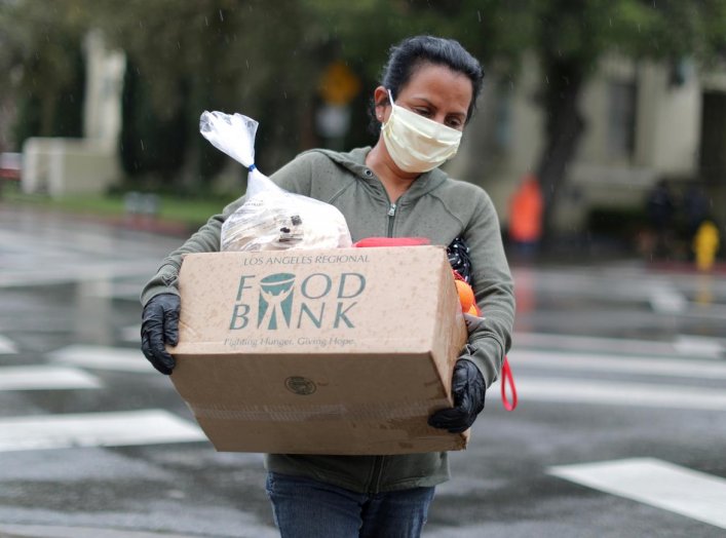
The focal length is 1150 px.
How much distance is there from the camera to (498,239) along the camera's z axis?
287 cm

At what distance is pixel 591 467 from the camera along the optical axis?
641 centimetres

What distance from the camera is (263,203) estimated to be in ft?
8.61

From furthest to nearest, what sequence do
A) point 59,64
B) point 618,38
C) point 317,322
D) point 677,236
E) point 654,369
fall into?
point 59,64, point 677,236, point 618,38, point 654,369, point 317,322

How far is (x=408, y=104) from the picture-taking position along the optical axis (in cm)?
279

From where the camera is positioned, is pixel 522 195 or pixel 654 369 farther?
pixel 522 195

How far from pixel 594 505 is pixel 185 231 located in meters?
22.3

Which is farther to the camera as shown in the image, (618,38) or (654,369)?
(618,38)

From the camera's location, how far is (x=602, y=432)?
24.1 ft

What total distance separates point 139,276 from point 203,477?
37.3 ft

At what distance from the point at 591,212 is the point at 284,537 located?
27.0m

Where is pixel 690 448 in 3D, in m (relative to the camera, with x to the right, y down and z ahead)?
(1.99, 1.09, 7.00)

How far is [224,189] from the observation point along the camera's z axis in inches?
1572

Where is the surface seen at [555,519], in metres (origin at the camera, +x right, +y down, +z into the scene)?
(0.90, 1.18, 5.41)

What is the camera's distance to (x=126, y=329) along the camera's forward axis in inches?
452

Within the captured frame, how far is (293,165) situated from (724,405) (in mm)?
6403

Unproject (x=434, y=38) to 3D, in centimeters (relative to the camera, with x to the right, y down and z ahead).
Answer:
(17, -56, 279)

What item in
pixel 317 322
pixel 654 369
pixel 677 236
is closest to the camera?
pixel 317 322

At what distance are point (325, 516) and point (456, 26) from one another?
63.1 ft

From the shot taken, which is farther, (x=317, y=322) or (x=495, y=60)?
(x=495, y=60)

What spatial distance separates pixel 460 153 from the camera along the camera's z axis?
28266 millimetres

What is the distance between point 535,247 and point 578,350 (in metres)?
13.5

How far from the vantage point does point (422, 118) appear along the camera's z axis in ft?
9.01
